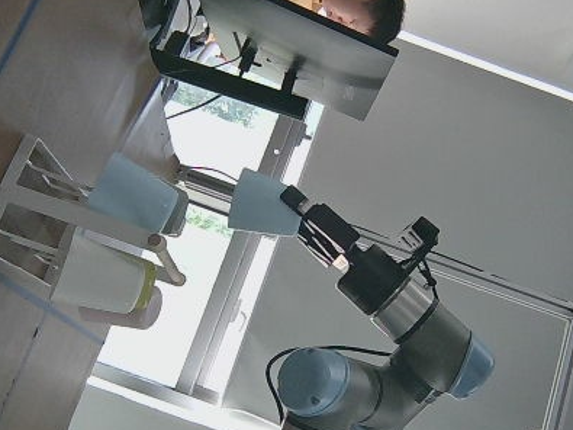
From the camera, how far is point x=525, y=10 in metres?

2.52m

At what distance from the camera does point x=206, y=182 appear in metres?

1.42m

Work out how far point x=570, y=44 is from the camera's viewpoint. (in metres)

2.61m

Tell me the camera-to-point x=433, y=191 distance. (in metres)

2.78m

